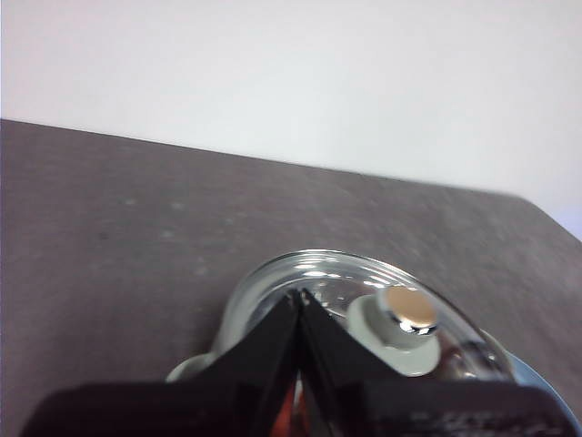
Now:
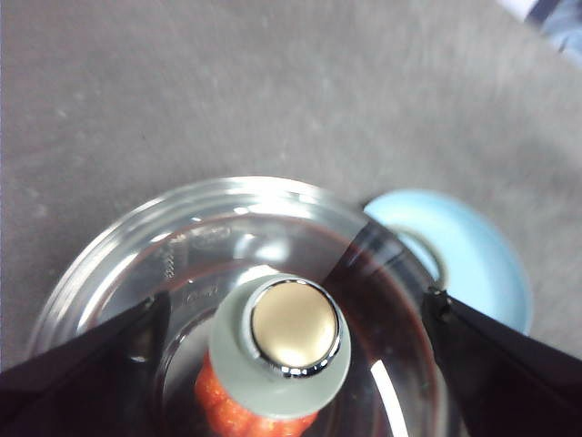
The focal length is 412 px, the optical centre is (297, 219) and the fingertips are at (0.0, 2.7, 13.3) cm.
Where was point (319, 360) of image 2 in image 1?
[425, 327]
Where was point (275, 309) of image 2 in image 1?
[398, 298]
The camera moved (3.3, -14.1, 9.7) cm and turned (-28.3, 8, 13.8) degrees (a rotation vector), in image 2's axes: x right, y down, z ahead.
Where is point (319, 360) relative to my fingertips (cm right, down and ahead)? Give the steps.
In image 1: (425, 327)
Lens distortion: small
Without the rotation = (425, 327) rotated by (28.3, -8, -13.8) degrees = (361, 94)
Disparity in y = 94 - 360 = -266 px
Pixels from centre = 94 - 219 = -125 px
Depth = (focal length × move down - pixels from centre × move ahead) / disparity = (412 × (-14.1) - (-125) × 9.7) / (-266) = (-5809.2 - (-1212.5)) / (-266) = -4596.7 / (-266) = 17.3 cm
Right of the camera = (x - centre x) × depth / focal length = (319 - 297) × 17.3 / 412 = 0.9 cm
Down from the camera = (y - centre y) × depth / focal length = (360 - 219) × 17.3 / 412 = 5.9 cm
From the fingertips = (right, down, depth) - fingertips = (0.9, 5.9, 17.3) - (0.0, 2.7, 13.3) = (0.9, 3.2, 4.0) cm
Would closing now pinch that exact spot? no
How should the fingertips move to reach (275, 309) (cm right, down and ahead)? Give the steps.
In image 1: (398, 298)
Lens distortion: small
Without the rotation = (398, 298) rotated by (28.3, -8, -13.8) degrees = (332, 71)
Disparity in y = 71 - 309 = -238 px
Pixels from centre = 71 - 219 = -148 px
Depth = (focal length × move down - pixels from centre × move ahead) / disparity = (412 × (-14.1) - (-148) × 9.7) / (-238) = (-5809.2 - (-1435.6)) / (-238) = -4373.6 / (-238) = 18.4 cm
Right of the camera = (x - centre x) × depth / focal length = (275 - 297) × 18.4 / 412 = -1.0 cm
Down from the camera = (y - centre y) × depth / focal length = (309 - 219) × 18.4 / 412 = 4.0 cm
From the fingertips = (right, down, depth) - fingertips = (-1.0, 4.0, 18.4) - (0.0, 2.7, 13.3) = (-1.0, 1.3, 5.1) cm
Would closing now pinch that exact spot? no
